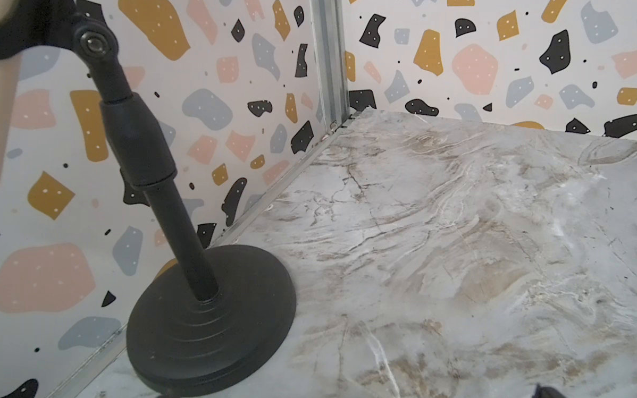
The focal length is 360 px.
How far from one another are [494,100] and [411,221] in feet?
0.829

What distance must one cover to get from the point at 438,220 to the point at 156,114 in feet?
0.873

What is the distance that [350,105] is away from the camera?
57.3 centimetres

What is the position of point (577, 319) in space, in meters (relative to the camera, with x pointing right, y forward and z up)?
(0.170, 0.217, -0.075)

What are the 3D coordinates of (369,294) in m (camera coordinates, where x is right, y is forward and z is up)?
(0.039, 0.260, -0.067)

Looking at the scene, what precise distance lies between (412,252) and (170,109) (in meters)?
0.248

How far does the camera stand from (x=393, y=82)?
51.9 cm

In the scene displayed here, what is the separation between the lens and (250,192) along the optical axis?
45.2 cm

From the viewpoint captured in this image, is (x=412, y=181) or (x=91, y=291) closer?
(x=91, y=291)

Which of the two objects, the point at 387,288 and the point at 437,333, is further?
the point at 387,288

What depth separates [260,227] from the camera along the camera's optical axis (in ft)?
1.119

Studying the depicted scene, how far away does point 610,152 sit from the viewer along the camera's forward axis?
361 millimetres

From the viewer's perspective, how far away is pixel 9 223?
257 mm

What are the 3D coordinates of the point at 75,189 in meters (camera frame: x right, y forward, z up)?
(-0.178, 0.287, 0.006)

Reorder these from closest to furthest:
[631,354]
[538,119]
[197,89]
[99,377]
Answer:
[631,354] → [99,377] → [197,89] → [538,119]

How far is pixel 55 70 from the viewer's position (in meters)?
0.266

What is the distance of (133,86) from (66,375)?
0.220 metres

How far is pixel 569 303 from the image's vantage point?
227mm

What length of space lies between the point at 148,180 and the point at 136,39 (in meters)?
0.170

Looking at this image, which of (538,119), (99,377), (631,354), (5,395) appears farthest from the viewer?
(538,119)

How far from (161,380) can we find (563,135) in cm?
45.9

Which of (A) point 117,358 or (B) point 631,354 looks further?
(A) point 117,358

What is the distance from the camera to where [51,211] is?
0.276 meters
